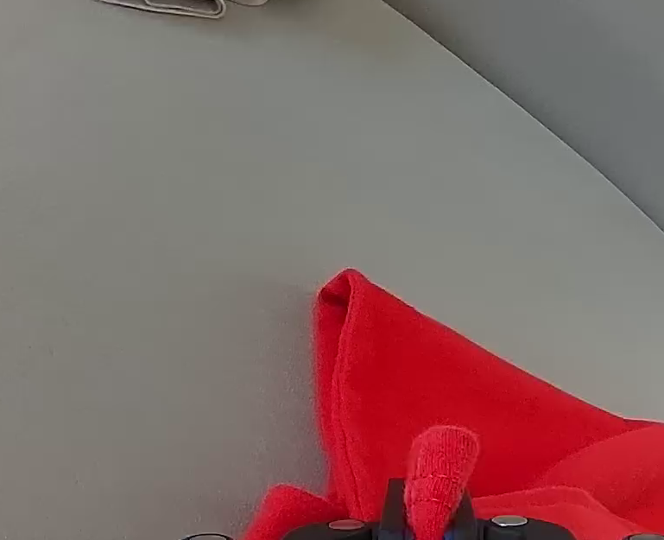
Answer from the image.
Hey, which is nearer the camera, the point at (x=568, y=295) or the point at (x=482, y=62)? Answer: The point at (x=568, y=295)
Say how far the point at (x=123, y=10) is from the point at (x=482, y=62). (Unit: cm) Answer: 30.3 cm
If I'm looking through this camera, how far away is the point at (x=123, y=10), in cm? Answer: 28.5 cm
